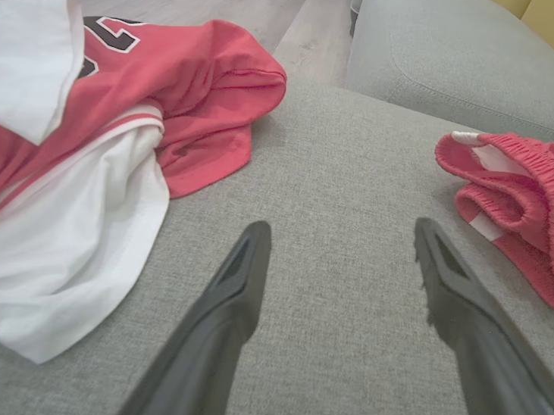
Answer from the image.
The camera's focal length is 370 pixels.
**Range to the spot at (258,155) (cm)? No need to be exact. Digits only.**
25

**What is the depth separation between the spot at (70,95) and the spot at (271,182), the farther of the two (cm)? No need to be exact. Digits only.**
5

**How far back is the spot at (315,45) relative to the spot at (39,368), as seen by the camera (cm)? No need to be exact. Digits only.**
135

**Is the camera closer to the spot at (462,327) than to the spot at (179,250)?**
yes

